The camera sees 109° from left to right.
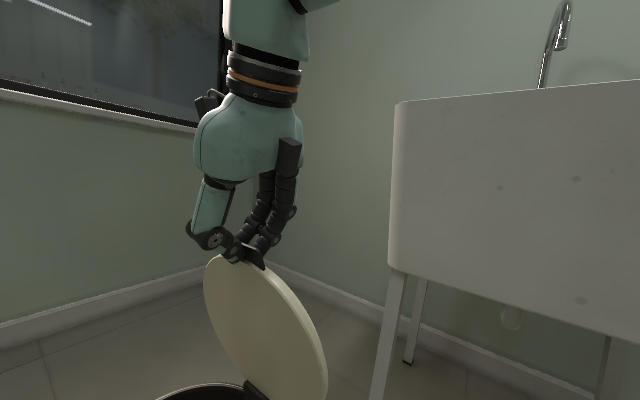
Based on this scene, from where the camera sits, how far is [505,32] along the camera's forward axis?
2.669 ft

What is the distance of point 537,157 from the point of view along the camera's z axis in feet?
1.133

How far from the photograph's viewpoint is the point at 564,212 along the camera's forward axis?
13.19 inches

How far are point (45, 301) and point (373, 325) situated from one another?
1343mm

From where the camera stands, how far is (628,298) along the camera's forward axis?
309 mm

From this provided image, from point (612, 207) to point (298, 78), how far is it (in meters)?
0.437

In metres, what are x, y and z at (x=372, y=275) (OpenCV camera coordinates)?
(0.257, 0.370, 1.139)

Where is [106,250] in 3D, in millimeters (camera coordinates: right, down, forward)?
(-926, 219, 1008)

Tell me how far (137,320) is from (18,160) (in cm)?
73.3

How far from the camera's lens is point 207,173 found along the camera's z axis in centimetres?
19.0

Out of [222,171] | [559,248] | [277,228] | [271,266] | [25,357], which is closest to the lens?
[222,171]

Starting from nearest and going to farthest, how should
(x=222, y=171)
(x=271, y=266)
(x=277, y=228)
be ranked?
(x=222, y=171) < (x=277, y=228) < (x=271, y=266)

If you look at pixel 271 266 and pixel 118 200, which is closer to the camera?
pixel 118 200

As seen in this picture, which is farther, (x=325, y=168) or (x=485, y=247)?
(x=325, y=168)

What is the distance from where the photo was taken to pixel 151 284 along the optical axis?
3.804ft

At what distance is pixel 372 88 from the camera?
1.095 metres

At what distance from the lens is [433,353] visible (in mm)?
980

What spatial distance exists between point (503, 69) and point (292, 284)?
1.410m

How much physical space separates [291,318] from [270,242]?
0.092m

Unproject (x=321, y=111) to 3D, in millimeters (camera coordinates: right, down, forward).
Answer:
(8, -481, 1263)

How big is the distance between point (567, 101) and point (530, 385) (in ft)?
3.279

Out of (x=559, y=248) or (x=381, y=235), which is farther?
(x=381, y=235)

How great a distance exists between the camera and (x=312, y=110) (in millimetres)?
1297
